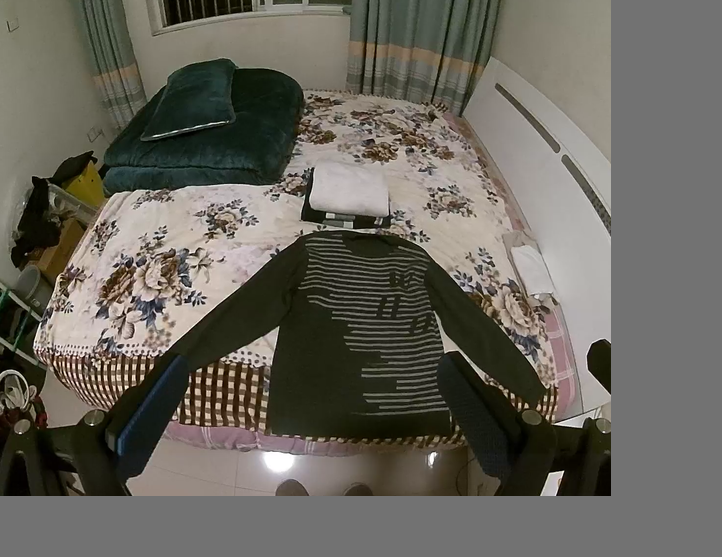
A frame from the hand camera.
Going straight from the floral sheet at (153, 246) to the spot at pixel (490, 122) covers sixty-seven inches.
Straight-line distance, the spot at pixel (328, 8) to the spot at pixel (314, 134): thirty-nine inches.
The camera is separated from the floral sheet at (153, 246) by thirty-six inches.
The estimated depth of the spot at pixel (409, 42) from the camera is fifty-four inches.
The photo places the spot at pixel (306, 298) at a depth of thirty-one inches.
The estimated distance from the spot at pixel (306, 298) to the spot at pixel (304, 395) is ten inches.
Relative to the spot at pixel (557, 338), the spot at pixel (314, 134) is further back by twenty-three inches.
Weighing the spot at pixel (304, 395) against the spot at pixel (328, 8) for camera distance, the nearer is the spot at pixel (304, 395).
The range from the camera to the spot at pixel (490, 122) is fifty-one inches.
